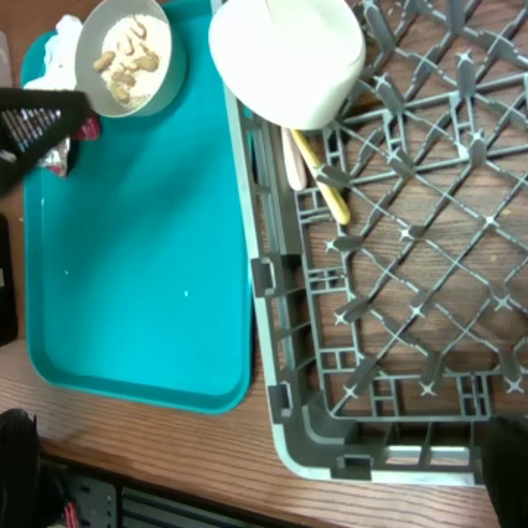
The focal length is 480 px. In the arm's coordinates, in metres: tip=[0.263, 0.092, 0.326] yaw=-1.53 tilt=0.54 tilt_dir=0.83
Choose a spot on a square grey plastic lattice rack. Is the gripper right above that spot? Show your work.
Square grey plastic lattice rack: at (429, 305)
Going straight down, the gripper lands at: (416, 283)
Gap right in the picture ~ 0.011 m
Gap up in the picture ~ -0.018 m
Picture right, in the arm's axes = (cos(yaw), sin(yaw)) = (cos(-1.53), sin(-1.53)) = (0.041, -0.999)
Picture up, in the arm's axes = (-sin(yaw), cos(yaw)) = (0.999, 0.041)
Move = gap right * picture right + gap up * picture up = 0.011 * (0.041, -0.999) + (-0.018) * (0.999, 0.041) = (-0.018, -0.012) m
Goal = tip + move = (0.263, 0.092) + (-0.018, -0.012) = (0.245, 0.080) m
Length of the move = sqrt((-0.018)**2 + (-0.012)**2) = 0.022 m
Lined up (within 0.02 m)? 0.022 >= 0.02, so no
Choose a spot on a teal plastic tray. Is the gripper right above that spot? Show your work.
Teal plastic tray: at (138, 286)
Going straight down, the gripper lands at: (416, 283)
Gap right in the picture ~ -0.290 m
Gap up in the picture ~ -0.018 m
Picture right, in the arm's axes = (cos(yaw), sin(yaw)) = (cos(-1.53), sin(-1.53)) = (0.041, -0.999)
Picture up, in the arm's axes = (-sin(yaw), cos(yaw)) = (0.999, 0.041)
Move = gap right * picture right + gap up * picture up = -0.290 * (0.041, -0.999) + (-0.018) * (0.999, 0.041) = (-0.030, 0.289) m
Goal = tip + move = (0.263, 0.092) + (-0.030, 0.289) = (0.233, 0.381) m
Length of the move = sqrt((-0.030)**2 + 0.289**2) = 0.291 m
Lined up (within 0.02 m)? 0.291 >= 0.02, so no
